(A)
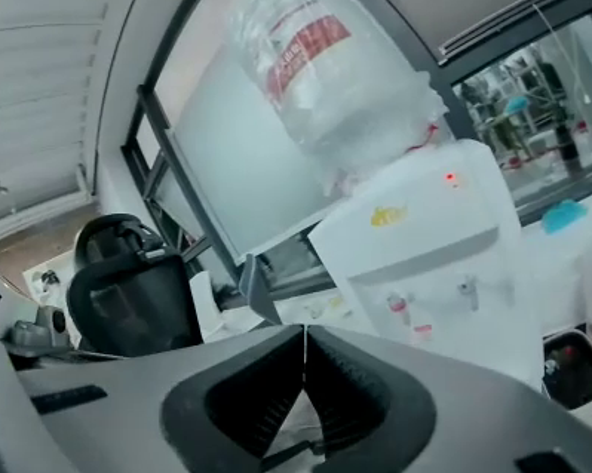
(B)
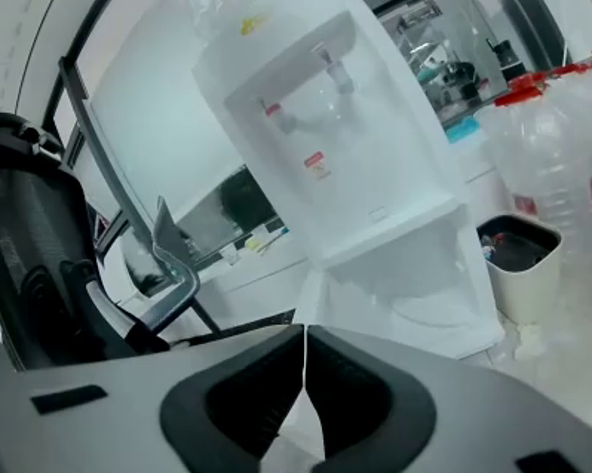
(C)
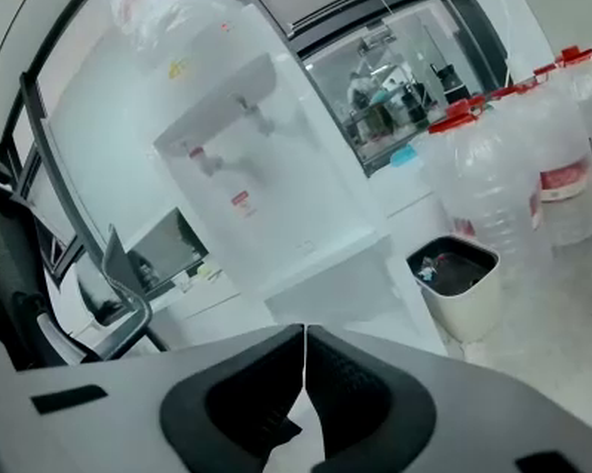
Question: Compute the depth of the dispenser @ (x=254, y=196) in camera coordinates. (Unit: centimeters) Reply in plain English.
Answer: The range from the camera to the dispenser @ (x=254, y=196) is 38.2 centimeters.

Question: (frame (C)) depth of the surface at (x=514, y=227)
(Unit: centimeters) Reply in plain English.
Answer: Seen from the camera, the surface at (x=514, y=227) lies at a depth of 41.2 centimeters.

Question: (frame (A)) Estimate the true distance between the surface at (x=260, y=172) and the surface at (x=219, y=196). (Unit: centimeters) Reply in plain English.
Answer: The segment joining the surface at (x=260, y=172) and the surface at (x=219, y=196) has a length of 48.6 centimeters.

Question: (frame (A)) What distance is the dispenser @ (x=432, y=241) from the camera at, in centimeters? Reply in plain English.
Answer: The distance between the lens and the dispenser @ (x=432, y=241) is 27.3 centimeters.

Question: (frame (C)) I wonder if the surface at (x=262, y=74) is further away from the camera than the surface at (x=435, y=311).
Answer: no

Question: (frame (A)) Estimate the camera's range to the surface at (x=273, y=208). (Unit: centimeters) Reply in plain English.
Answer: Seen from the camera, the surface at (x=273, y=208) lies at a depth of 137.7 centimeters.

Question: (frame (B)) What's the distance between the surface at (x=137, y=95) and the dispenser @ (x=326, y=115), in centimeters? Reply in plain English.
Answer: The surface at (x=137, y=95) and the dispenser @ (x=326, y=115) sit about 150.0 centimeters from each other.

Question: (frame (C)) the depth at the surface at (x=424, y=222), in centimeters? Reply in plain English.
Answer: The distance between the lens and the surface at (x=424, y=222) is 66.1 centimeters.

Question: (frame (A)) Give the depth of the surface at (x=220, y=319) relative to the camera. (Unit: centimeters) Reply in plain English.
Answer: The surface at (x=220, y=319) sits 130.1 centimeters from the camera.

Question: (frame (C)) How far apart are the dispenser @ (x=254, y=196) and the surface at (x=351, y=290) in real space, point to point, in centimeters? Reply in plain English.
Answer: The real-world distance between the dispenser @ (x=254, y=196) and the surface at (x=351, y=290) is approximately 30.9 centimeters.

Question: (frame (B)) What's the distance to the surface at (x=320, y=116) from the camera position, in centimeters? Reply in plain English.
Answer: The estimated depth of the surface at (x=320, y=116) from the camera is 33.2 centimeters.

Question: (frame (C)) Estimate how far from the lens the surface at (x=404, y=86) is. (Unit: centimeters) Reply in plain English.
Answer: The camera is separated from the surface at (x=404, y=86) by 94.0 centimeters.

